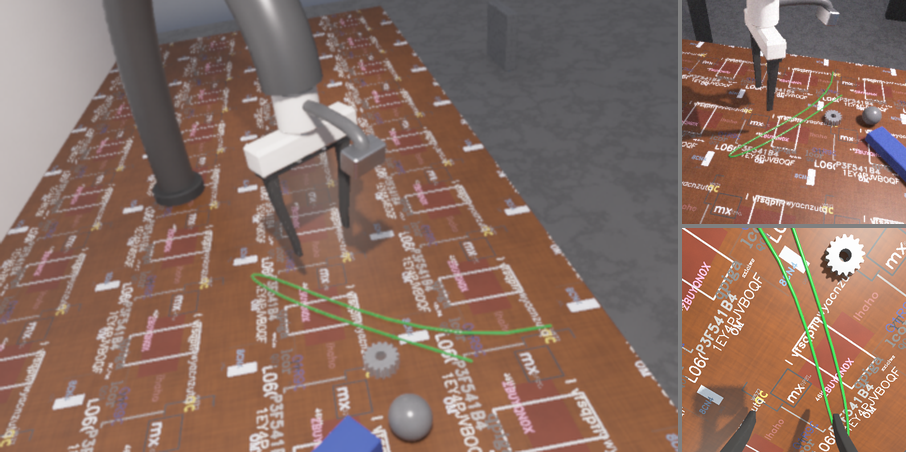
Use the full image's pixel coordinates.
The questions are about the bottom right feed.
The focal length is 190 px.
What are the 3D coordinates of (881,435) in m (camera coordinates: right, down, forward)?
(0.119, 0.130, 0.254)

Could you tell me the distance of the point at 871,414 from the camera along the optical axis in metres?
0.25

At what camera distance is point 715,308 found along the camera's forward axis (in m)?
0.23

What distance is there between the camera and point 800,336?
228 mm

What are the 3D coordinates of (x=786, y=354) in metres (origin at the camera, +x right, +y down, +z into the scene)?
(-0.010, 0.017, 0.234)

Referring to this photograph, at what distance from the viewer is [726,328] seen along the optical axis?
231 mm

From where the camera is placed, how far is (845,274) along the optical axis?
7.55 inches

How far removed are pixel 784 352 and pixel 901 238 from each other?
7.19 inches

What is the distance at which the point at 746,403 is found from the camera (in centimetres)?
25.5

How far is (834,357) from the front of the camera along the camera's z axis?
22.7 cm

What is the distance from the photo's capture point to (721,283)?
21.8 centimetres

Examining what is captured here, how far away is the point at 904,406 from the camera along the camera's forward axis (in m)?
0.24

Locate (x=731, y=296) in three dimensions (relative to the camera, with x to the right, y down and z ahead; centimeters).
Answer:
(-7.3, -5.0, 22.1)
